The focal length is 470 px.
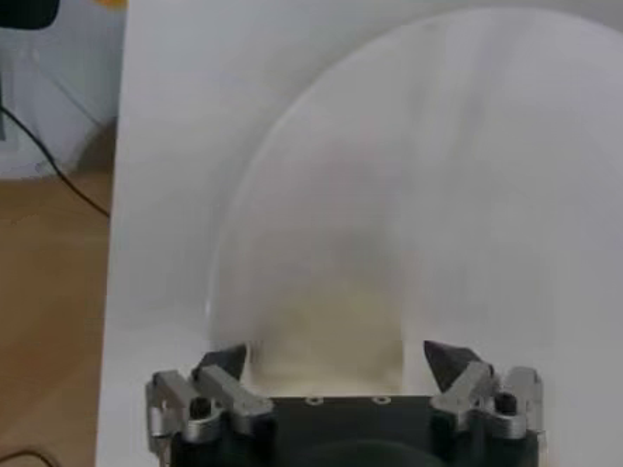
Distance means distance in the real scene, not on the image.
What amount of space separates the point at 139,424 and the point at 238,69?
0.629 ft

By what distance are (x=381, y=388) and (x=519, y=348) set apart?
0.081 meters

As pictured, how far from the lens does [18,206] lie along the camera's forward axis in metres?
0.965

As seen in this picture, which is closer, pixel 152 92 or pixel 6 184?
pixel 152 92

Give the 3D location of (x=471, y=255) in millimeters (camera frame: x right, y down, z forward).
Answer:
(87, 12, 251)

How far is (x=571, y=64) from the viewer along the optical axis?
0.243m

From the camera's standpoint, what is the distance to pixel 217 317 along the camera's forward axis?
0.229 meters

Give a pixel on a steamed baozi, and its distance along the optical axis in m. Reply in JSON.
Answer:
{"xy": [326, 349], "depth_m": 0.243}

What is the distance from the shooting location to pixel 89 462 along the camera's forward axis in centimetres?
98.6

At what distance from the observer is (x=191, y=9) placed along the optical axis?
0.792 ft

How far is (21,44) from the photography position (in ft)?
2.362

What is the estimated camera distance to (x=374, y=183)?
0.243 metres

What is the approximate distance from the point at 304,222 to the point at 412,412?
11.4 cm

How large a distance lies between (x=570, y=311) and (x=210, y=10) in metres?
0.253

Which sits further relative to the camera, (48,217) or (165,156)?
(48,217)

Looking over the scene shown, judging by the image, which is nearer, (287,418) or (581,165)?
(287,418)

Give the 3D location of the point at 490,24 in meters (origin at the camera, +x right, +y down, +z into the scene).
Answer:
(0.090, -0.105, 0.234)

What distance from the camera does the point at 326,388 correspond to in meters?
0.243
